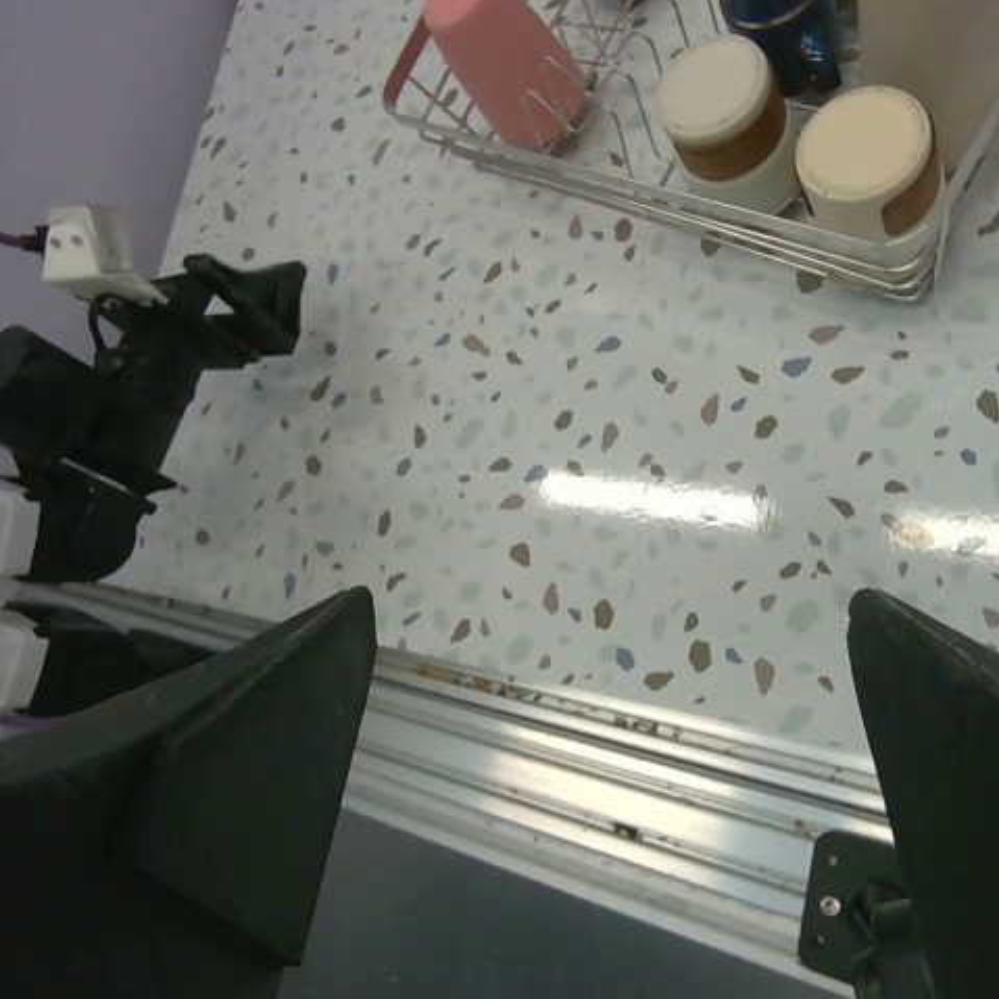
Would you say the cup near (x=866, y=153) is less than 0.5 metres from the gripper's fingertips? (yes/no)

yes

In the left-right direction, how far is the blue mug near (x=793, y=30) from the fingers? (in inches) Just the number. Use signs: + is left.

-4.0

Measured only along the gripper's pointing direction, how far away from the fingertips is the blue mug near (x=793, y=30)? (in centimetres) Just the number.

42.6

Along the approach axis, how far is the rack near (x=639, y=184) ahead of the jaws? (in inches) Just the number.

16.4

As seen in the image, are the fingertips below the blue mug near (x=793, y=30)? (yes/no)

yes

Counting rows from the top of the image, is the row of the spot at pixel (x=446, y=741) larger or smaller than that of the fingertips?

larger

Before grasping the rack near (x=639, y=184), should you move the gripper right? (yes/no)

yes

